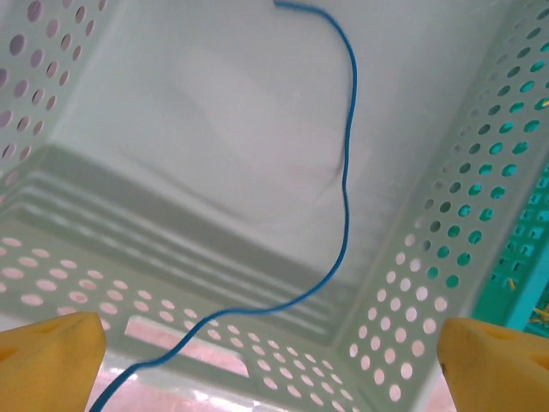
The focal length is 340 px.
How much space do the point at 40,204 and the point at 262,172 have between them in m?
0.137

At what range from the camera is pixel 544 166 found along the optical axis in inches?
7.06

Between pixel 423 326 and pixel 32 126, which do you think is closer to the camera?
pixel 32 126

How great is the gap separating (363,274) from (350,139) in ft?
0.334

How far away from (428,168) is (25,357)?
26.1cm

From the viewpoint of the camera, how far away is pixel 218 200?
22.4 cm

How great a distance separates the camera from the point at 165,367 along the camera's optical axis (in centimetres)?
14.6

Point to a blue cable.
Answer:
(346, 163)

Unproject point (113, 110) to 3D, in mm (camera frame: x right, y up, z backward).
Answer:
(-93, 59, -202)

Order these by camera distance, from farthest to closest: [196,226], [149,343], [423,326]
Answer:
[196,226]
[423,326]
[149,343]

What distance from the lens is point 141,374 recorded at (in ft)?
0.469

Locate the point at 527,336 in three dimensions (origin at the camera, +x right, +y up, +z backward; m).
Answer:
(0.060, -0.030, -0.077)

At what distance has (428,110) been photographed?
0.253 metres

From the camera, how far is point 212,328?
203 millimetres

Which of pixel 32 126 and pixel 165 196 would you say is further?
pixel 165 196

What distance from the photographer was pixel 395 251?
245mm

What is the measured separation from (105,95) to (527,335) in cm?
22.2

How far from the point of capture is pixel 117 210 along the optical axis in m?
0.210
